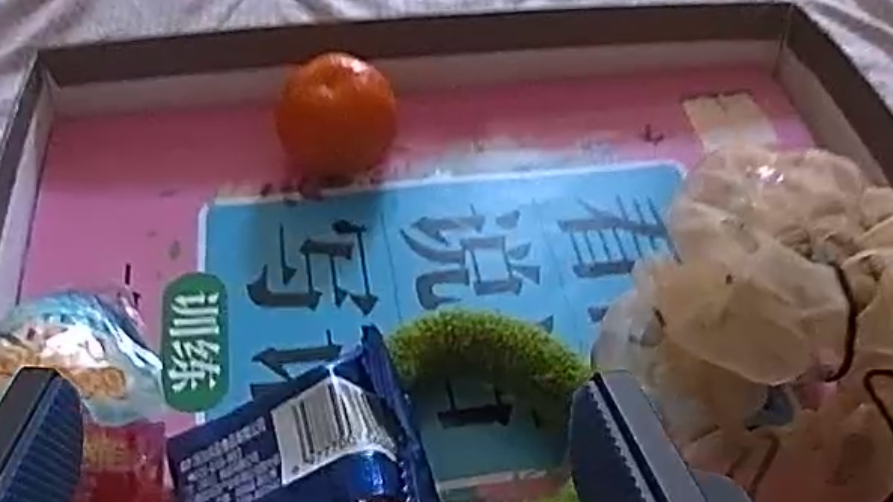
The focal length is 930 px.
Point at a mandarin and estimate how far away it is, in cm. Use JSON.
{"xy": [336, 110], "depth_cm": 30.3}
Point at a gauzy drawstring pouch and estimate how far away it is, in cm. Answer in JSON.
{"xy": [803, 318], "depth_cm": 17.3}
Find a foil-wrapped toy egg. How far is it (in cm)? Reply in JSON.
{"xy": [127, 483], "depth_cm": 19.6}
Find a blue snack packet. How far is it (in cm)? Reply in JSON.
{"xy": [306, 492], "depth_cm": 18.6}
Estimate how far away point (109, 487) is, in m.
0.192
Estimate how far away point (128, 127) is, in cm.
33.7
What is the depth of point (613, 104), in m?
0.341
